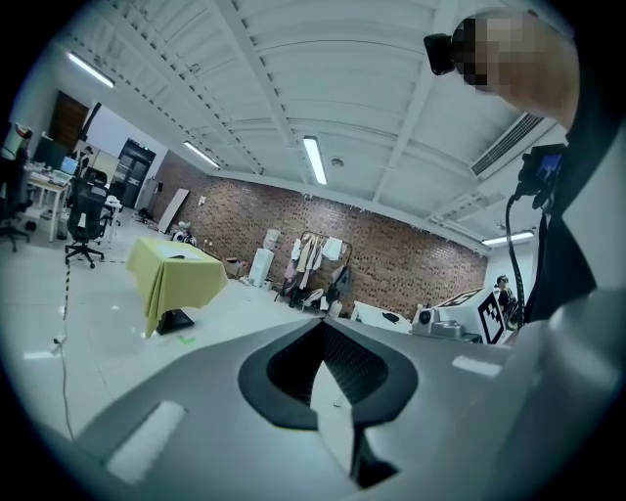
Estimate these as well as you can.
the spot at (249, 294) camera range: 2643 millimeters.
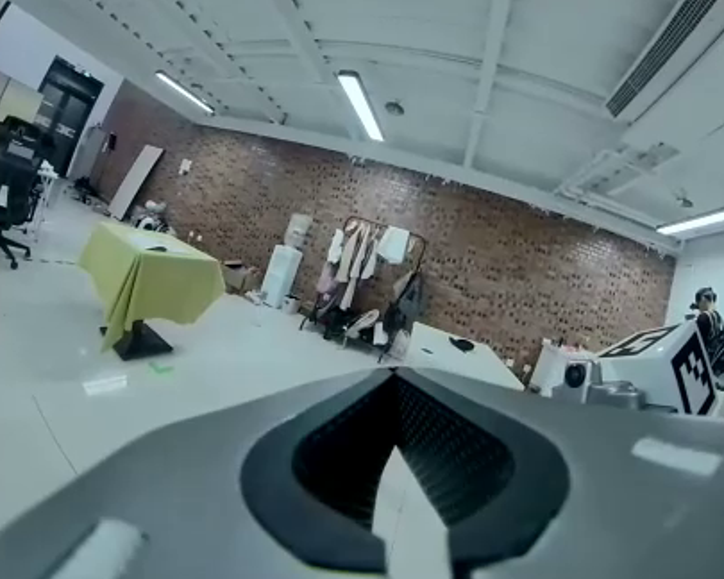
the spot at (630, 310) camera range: 2758 millimeters.
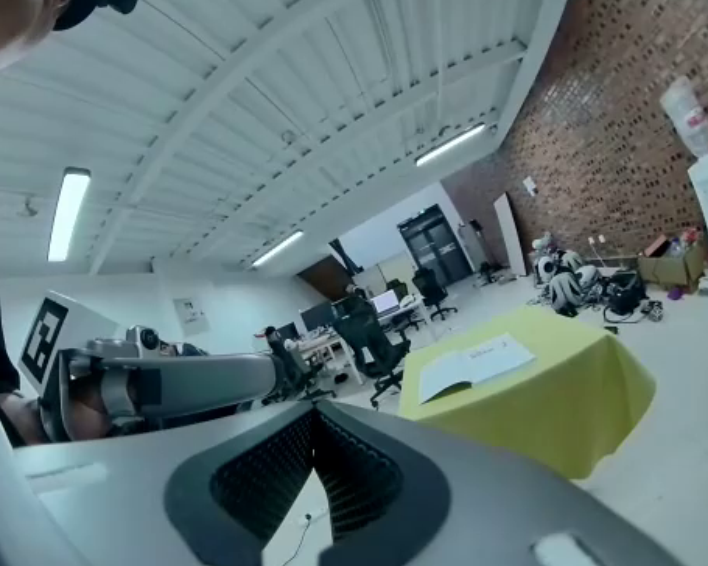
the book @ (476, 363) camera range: 690 millimeters.
